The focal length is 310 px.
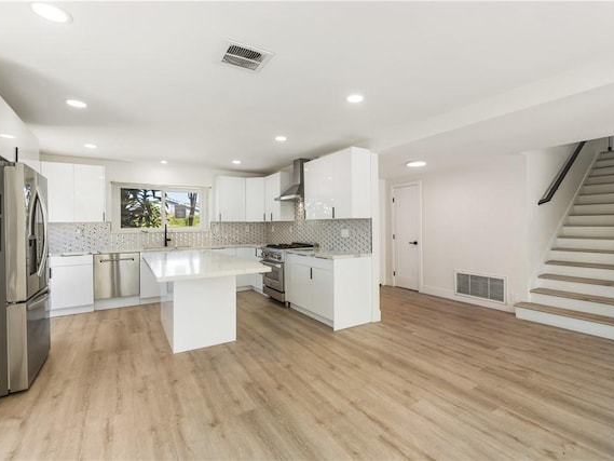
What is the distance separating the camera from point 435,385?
2458 millimetres

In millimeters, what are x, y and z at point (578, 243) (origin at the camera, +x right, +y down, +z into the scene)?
(4184, 198, 4667)

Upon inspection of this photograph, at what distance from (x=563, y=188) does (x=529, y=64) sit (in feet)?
12.9

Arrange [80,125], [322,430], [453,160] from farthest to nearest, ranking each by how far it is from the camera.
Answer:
[453,160], [80,125], [322,430]

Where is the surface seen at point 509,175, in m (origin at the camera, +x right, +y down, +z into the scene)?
(3.02, -0.82, 4.54)

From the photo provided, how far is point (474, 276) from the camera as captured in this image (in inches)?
196

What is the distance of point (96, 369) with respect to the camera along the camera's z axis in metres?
2.88

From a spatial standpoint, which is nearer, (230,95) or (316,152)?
(230,95)

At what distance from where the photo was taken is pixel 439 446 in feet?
5.89

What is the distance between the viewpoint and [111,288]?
495 centimetres

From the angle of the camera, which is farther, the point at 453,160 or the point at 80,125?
the point at 453,160

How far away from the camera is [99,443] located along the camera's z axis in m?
1.89

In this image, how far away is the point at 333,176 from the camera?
414cm

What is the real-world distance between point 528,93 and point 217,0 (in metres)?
2.43

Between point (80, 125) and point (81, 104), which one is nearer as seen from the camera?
point (81, 104)

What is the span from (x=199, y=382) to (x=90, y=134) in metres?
3.29

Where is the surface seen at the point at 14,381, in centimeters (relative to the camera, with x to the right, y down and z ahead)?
(-224, 116, 244)

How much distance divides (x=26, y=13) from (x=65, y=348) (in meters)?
3.15

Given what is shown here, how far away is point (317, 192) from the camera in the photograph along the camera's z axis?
14.6ft

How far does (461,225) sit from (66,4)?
17.5 ft

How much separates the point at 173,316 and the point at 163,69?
228cm

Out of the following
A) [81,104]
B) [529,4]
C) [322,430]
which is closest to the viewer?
[529,4]

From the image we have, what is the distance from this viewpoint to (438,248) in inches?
218
